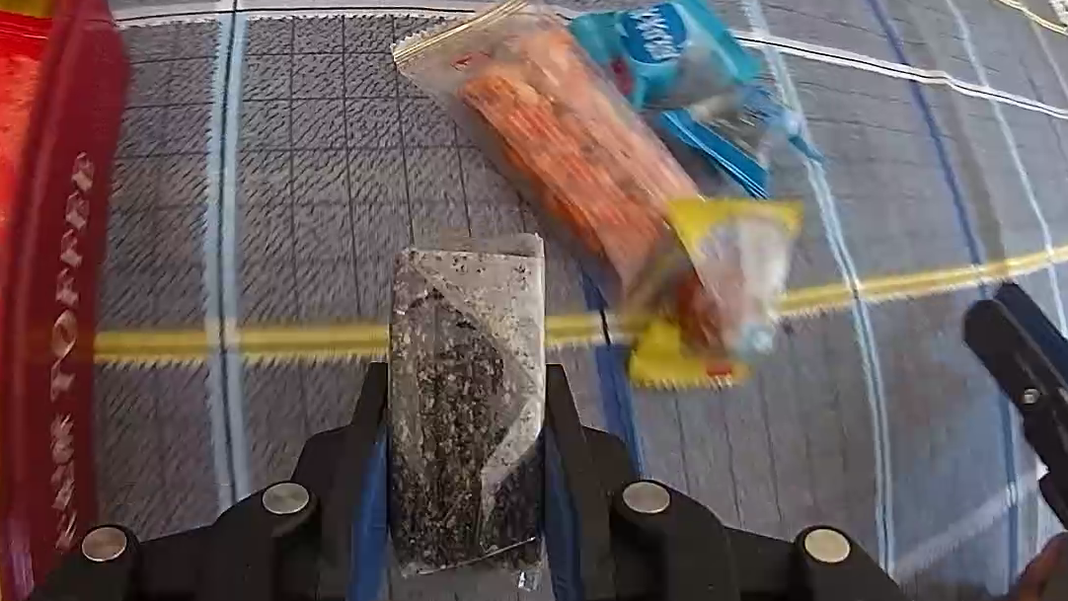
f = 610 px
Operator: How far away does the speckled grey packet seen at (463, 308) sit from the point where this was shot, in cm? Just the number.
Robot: 10.1
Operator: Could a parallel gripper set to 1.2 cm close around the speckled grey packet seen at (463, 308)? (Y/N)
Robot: N.
